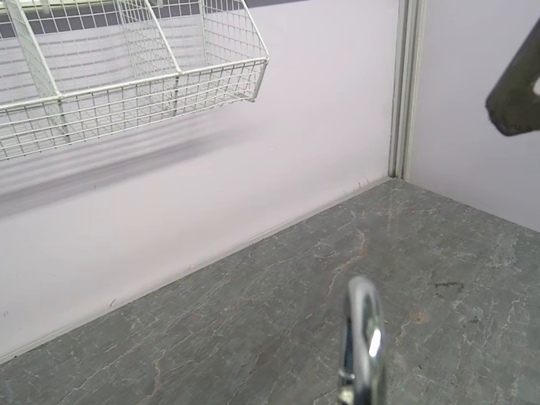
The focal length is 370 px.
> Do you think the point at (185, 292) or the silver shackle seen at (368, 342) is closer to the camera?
The silver shackle seen at (368, 342).
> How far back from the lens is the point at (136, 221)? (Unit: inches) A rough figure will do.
Approx. 23 inches.
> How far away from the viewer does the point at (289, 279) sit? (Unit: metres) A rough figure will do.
Approx. 0.57 metres.
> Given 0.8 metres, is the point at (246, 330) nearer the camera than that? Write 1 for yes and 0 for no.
1
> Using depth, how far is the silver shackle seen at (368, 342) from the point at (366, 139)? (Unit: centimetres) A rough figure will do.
Approx. 78 centimetres.
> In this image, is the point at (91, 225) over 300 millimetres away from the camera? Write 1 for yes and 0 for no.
1
